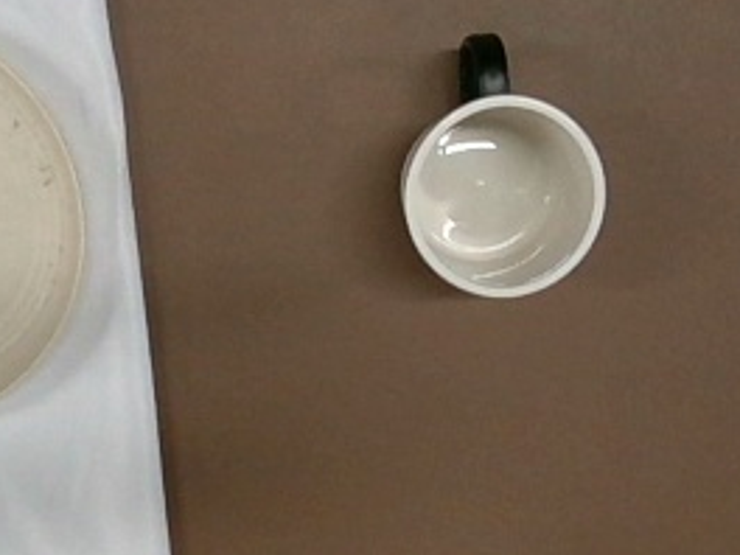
The spot at pixel (x=217, y=433) is how far from the camera? Reply in plain English.
Answer: Approximately 624 mm.
Q: distance between the spot at pixel (x=693, y=405) and the spot at pixel (x=130, y=306)? Reply in plain English.
Answer: The distance is about 327 mm.
How much distance separates the camera from the spot at pixel (x=438, y=231)? Reply in plain English.
Answer: That's 610 mm.
